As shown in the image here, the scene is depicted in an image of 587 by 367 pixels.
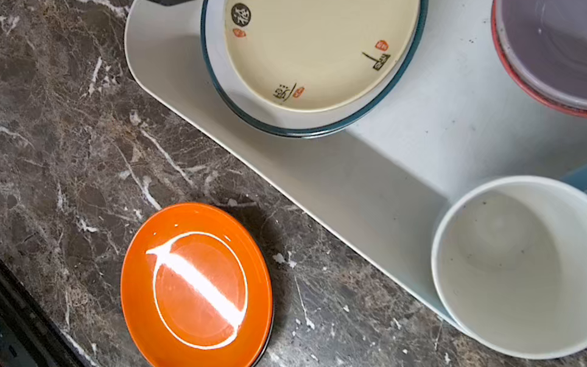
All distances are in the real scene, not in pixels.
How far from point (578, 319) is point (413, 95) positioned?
0.173 meters

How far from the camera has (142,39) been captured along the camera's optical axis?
1.092 feet

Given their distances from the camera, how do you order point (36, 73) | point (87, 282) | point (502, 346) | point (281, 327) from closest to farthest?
point (502, 346) → point (281, 327) → point (87, 282) → point (36, 73)

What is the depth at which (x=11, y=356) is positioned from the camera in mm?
444

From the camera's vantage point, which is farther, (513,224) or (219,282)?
(219,282)

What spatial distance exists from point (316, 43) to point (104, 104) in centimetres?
23.9

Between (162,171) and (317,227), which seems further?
(162,171)

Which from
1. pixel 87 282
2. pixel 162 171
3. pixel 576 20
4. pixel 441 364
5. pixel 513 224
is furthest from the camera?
pixel 87 282

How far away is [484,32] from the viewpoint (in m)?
0.310

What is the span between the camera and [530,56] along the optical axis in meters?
0.241

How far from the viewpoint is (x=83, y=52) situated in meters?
0.431

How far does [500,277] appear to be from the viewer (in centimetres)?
29.6

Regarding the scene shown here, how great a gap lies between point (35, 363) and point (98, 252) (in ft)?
0.452

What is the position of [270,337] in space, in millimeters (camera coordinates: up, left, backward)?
(-126, 22, -363)

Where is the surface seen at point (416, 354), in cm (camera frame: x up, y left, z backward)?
(-12.1, -9.2, -32.4)

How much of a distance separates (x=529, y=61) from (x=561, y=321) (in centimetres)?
13.2

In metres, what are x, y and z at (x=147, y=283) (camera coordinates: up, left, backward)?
(-0.090, 0.142, -0.386)

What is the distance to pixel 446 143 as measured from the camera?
31.7cm

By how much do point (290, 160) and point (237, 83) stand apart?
0.076 m

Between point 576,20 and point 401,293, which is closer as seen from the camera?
point 576,20

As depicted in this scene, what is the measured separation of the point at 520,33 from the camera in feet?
0.803

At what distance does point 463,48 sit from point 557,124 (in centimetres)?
8.0

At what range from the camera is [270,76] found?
335mm
